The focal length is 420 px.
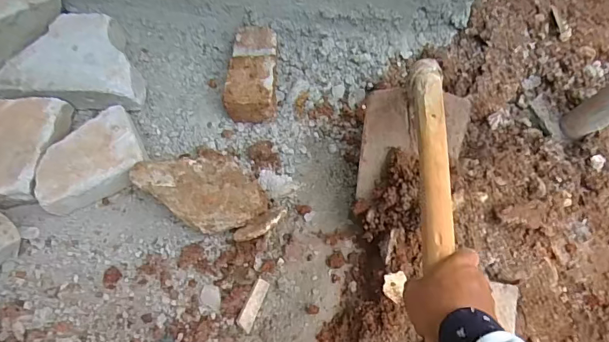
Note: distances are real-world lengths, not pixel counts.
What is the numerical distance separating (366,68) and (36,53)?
66.7 centimetres

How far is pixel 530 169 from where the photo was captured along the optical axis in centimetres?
77.3

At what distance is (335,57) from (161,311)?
62.2 cm

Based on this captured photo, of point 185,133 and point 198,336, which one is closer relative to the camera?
point 198,336

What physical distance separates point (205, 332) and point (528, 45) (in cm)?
87.2

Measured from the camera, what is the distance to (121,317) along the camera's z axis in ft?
2.50

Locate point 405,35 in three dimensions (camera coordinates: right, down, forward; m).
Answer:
(0.220, -0.295, 0.923)

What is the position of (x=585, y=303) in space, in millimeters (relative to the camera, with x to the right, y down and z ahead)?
(444, 209, 668)

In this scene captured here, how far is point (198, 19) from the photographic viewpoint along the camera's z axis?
0.93 meters

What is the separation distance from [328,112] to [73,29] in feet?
1.78

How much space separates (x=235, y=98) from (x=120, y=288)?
413mm

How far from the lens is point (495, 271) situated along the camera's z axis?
70.0cm

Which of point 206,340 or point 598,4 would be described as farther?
point 598,4

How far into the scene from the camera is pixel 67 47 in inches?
33.21

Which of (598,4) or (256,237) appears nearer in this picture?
(256,237)

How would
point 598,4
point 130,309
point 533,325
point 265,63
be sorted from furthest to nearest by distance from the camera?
point 598,4 > point 265,63 > point 130,309 > point 533,325

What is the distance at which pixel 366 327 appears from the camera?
71.9 centimetres

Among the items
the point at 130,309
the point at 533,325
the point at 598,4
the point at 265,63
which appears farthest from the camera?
the point at 598,4

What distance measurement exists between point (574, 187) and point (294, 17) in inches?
24.90

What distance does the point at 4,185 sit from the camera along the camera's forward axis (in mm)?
745

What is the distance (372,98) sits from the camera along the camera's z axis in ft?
2.33

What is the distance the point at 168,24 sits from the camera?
3.104 ft

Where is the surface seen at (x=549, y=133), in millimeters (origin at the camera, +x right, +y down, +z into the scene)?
(500, -77, 864)
